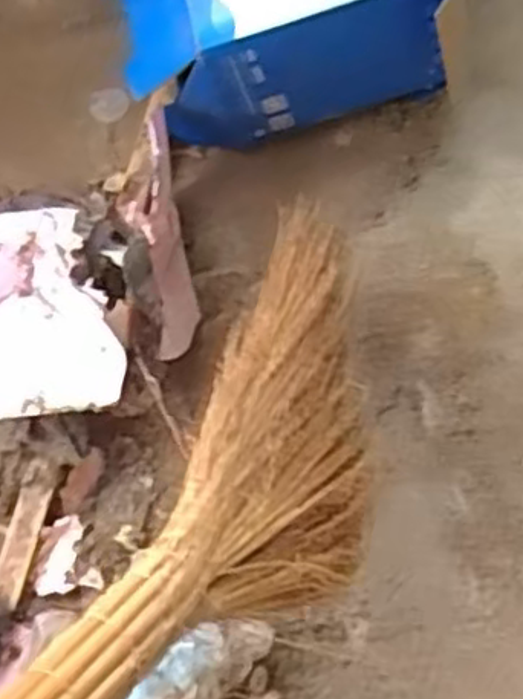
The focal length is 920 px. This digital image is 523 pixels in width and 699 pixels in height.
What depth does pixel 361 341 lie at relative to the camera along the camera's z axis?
38.04 inches

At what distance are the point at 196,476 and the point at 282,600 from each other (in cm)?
11.1

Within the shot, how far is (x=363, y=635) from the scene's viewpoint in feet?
3.032

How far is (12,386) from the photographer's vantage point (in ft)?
2.972

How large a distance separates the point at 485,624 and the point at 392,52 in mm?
585

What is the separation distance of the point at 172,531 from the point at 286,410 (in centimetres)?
16.8

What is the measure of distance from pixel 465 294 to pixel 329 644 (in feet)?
1.251

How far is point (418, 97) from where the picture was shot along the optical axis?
3.326 feet

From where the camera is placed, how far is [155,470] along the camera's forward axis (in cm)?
96.5

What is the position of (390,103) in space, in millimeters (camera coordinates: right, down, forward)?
(147, -280, 1023)

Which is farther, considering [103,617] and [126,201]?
[126,201]

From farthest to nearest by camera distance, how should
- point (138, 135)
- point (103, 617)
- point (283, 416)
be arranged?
point (138, 135), point (283, 416), point (103, 617)

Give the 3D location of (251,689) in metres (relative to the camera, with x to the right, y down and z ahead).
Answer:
(-0.007, 0.316, 0.910)

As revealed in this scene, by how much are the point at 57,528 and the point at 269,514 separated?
32.7cm

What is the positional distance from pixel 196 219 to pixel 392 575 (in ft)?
1.441

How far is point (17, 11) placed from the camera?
44.43 inches

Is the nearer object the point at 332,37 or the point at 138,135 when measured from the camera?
the point at 332,37

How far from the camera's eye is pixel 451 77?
1007mm

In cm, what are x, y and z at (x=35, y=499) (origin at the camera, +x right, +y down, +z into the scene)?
(-22.1, 14.5, 96.0)

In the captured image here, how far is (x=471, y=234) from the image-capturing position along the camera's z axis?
997 millimetres

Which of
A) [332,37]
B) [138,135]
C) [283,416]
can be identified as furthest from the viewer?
[138,135]

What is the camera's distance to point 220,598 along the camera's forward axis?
640mm
